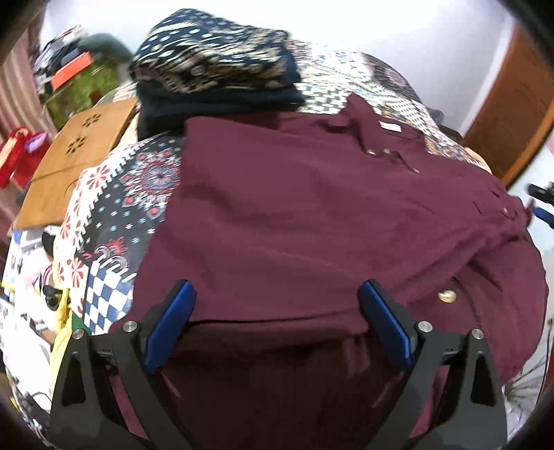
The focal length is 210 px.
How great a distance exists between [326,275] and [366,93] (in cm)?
41.5

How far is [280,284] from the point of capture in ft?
0.45

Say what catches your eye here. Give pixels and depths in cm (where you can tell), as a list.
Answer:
- perforated wooden board (79, 156)
- maroon shirt (311, 215): 17.8 cm
- folded dark clothes (214, 73): 18.7 cm

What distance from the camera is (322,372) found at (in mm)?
106

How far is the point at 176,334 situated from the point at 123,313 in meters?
0.10

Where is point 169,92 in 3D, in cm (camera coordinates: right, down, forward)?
(-13.5, -16.6, 20.5)

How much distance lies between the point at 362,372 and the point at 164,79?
33.3 cm

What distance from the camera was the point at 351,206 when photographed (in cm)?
18.3

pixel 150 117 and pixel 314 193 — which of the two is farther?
pixel 150 117

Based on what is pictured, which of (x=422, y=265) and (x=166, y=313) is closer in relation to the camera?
(x=166, y=313)

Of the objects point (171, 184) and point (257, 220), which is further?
point (171, 184)

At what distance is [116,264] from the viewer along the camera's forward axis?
6.11 inches

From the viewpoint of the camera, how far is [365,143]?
265 mm

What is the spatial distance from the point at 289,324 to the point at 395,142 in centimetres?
32.8

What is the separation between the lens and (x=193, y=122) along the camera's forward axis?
22.3cm

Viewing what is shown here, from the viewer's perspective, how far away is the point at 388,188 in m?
0.21

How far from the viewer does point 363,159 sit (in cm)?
25.3

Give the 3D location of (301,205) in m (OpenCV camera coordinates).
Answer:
(0.021, -0.017, 0.182)
